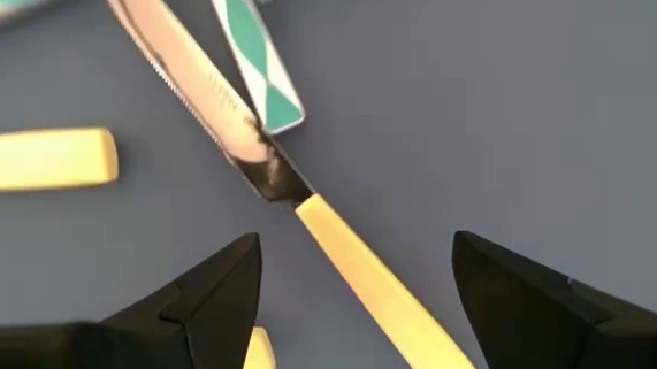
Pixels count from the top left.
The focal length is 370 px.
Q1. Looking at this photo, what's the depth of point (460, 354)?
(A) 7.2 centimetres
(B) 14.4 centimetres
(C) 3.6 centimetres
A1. (B)

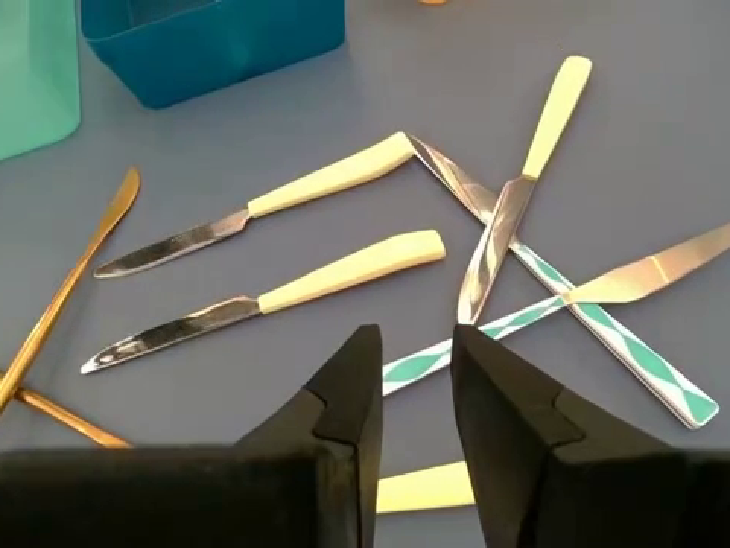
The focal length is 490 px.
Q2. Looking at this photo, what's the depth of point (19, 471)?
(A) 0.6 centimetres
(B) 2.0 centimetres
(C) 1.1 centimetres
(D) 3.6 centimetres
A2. (D)

